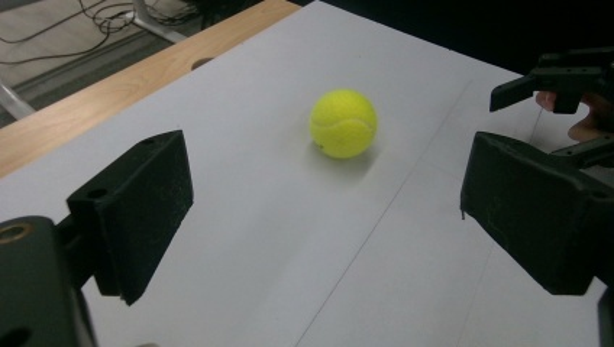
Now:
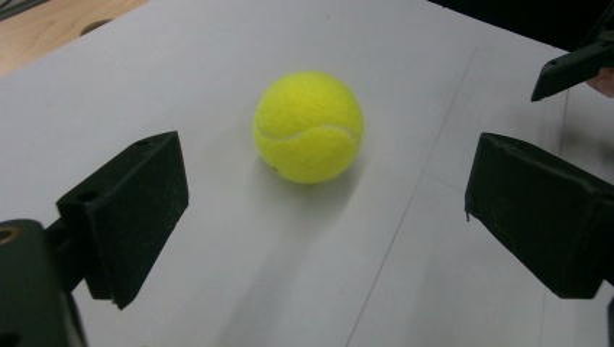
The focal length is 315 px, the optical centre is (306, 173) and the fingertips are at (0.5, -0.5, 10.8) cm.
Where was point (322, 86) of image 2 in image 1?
[352, 96]
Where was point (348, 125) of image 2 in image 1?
[366, 119]
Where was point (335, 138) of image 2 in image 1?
[358, 126]
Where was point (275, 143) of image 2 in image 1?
[322, 129]
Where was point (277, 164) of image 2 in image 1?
[322, 142]
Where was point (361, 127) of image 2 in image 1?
[375, 122]
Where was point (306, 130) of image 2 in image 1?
[341, 121]
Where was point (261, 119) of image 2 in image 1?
[314, 115]
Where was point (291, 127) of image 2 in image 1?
[332, 119]
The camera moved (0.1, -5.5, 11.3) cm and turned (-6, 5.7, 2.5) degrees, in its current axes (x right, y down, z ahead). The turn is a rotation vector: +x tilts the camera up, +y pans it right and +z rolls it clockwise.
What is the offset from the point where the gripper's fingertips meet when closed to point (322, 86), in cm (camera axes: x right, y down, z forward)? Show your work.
In image 1: (352, 96)
Lens distortion: small
With the camera's turn undone = (352, 96) rotated by (6, -5.7, -2.5) degrees = (317, 60)
Shift in y = 60 − 86 = -26 px
Pixels from centre = 60 − 173 = -113 px
Depth = (focal length × move down − pixels from centre × move ahead) ÷ shift = (315 × (-5.5) − (-113) × 11.3) ÷ (-26) = (-1732.5 − (-1276.9)) ÷ (-26) = -455.6 ÷ (-26) = 17.5 cm
Right of the camera = (x − centre x) × depth ÷ focal length = (322 − 306) × 17.5 ÷ 315 = 0.9 cm
Down from the camera = (y − centre y) × depth ÷ focal length = (86 − 173) × 17.5 ÷ 315 = -4.8 cm
From the fingertips = (right, down, depth) − fingertips = (0.9, -4.8, 17.5) − (0.5, -0.5, 10.8) = (0.4, -4.3, 6.7) cm
Is that point where the fingertips would close? no
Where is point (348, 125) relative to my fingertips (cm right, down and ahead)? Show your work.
In image 1: (366, 119)
Lens distortion: small
With the camera's turn undone = (366, 119) rotated by (6, -5.7, -2.5) degrees = (332, 83)
Shift in y = 83 − 125 = -42 px
Pixels from centre = 83 − 173 = -90 px
Depth = (focal length × move down − pixels from centre × move ahead) ÷ shift = (315 × (-5.5) − (-90) × 11.3) ÷ (-42) = (-1732.5 − (-1017)) ÷ (-42) = -715.5 ÷ (-42) = 17.0 cm
Right of the camera = (x − centre x) × depth ÷ focal length = (348 − 306) × 17.0 ÷ 315 = 2.3 cm
Down from the camera = (y − centre y) × depth ÷ focal length = (125 − 173) × 17.0 ÷ 315 = -2.6 cm
From the fingertips = (right, down, depth) − fingertips = (2.3, -2.6, 17.0) − (0.5, -0.5, 10.8) = (1.8, -2.1, 6.2) cm
Is that point where the fingertips would close? no
